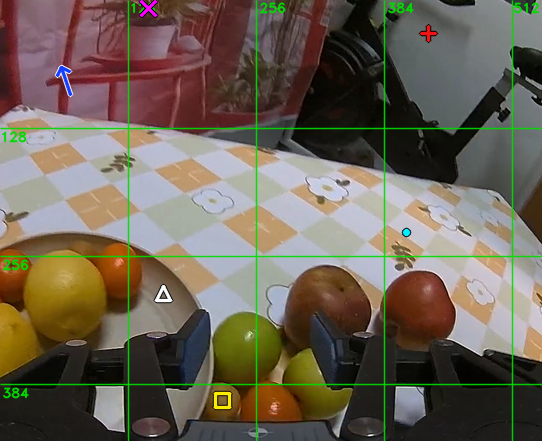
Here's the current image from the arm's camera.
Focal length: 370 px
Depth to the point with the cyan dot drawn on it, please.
That's 43.0 centimetres.

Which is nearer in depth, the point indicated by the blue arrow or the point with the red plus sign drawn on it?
the point indicated by the blue arrow

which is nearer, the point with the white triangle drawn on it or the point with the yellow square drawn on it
I'd say the point with the yellow square drawn on it.

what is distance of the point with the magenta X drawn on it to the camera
Roughly 69.8 centimetres from the viewpoint.

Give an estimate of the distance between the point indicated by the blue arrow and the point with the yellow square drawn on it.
Straight line: 73.4 centimetres.

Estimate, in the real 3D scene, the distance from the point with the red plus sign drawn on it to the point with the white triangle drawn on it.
I'd say 153.6 centimetres.

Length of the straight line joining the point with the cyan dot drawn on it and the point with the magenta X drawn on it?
It comes to 71.2 centimetres.

